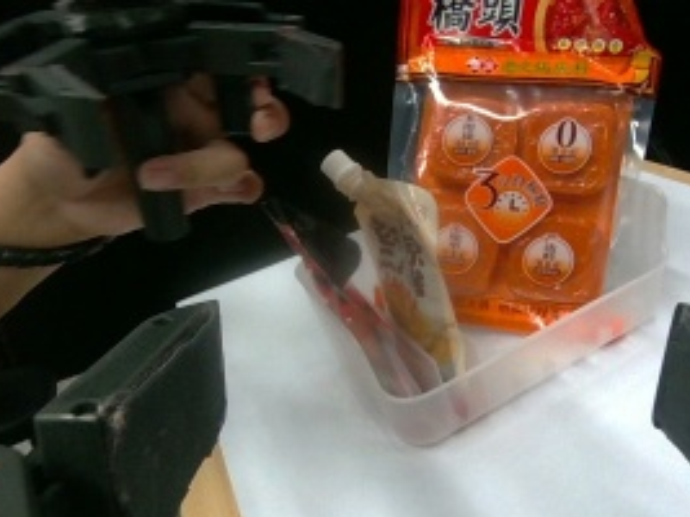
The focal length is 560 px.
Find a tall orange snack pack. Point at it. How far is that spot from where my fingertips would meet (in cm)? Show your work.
Where the fingertips would meet: pixel (428, 342), depth ≈ 11.2 cm
Tall orange snack pack: pixel (528, 73), depth ≈ 39.4 cm
Ahead = object depth - fingertip depth = 39.4 - 11.2 = 28.2 cm
Right of the fingertips ≈ 9.3 cm
Down from the fingertips ≈ -17.2 cm
Total distance = √(ahead² + right² + down²) = √(28.2² + 9.3² + (-17.2)²) = 34.3 cm
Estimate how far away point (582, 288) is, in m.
0.40
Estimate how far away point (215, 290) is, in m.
0.61
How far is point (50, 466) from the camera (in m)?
0.06
